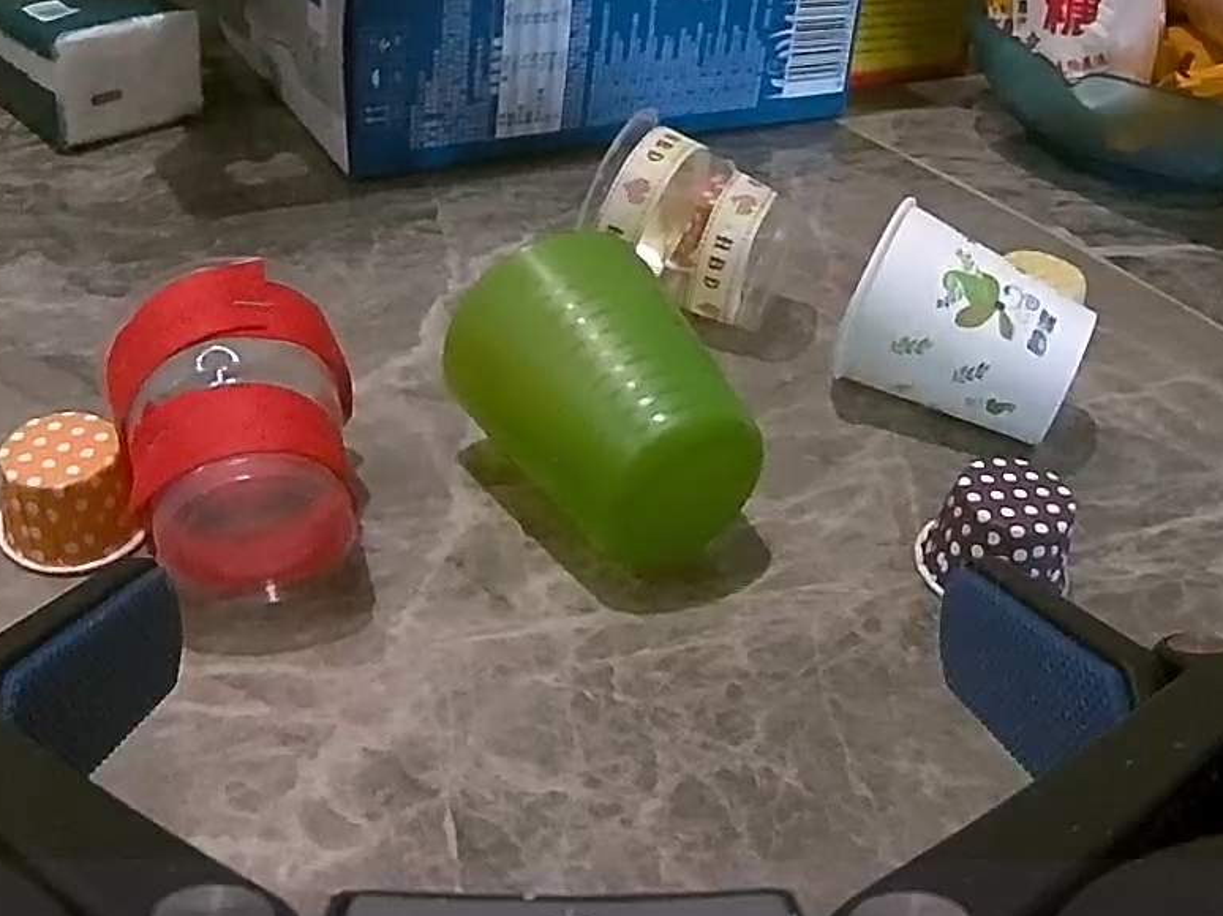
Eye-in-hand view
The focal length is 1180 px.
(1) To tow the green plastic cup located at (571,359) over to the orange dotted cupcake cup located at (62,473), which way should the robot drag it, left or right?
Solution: Left
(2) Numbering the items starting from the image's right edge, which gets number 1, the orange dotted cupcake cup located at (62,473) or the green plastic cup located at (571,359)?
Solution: The green plastic cup
